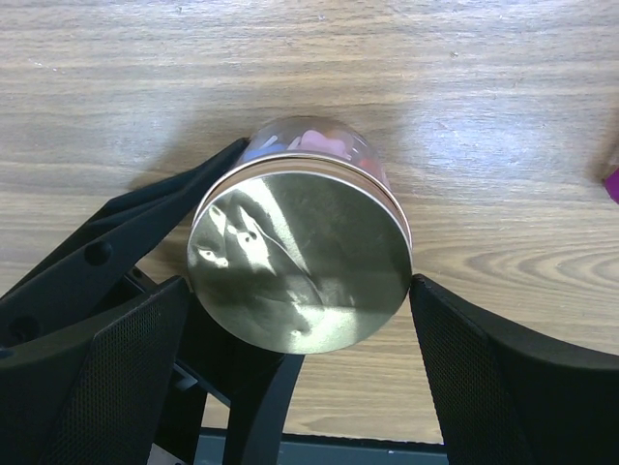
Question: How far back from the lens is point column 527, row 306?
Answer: 22.8 cm

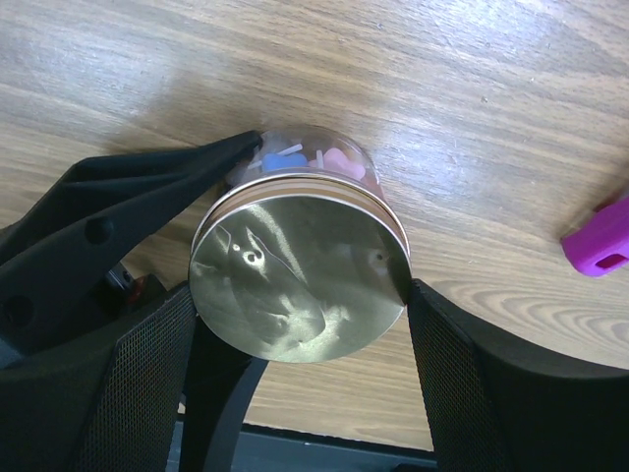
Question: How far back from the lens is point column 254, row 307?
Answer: 14.3 cm

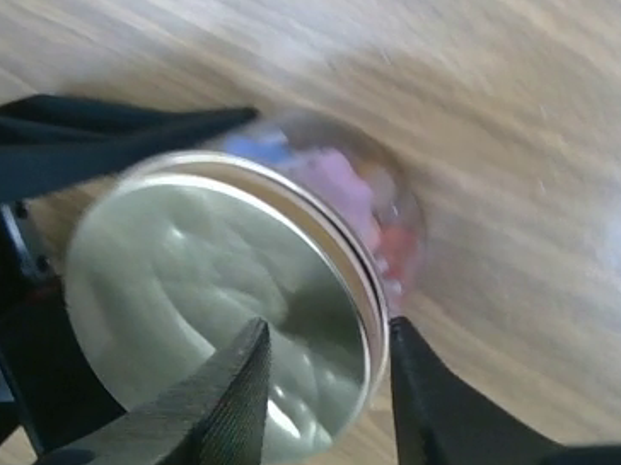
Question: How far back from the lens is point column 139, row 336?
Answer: 17.3 cm

